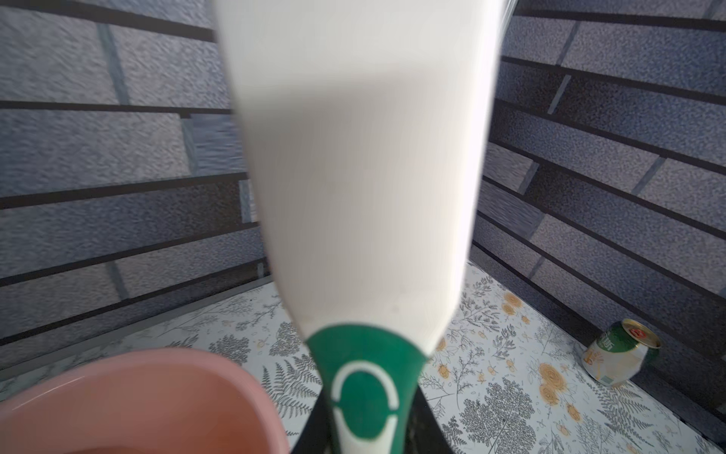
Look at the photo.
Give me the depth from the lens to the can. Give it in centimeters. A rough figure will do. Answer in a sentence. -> The depth is 43 centimeters.
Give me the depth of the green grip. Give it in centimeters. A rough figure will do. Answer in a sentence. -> The depth is 5 centimeters.
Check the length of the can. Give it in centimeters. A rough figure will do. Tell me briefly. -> About 12 centimeters.
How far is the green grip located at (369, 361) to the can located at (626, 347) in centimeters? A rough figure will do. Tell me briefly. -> Around 60 centimeters.
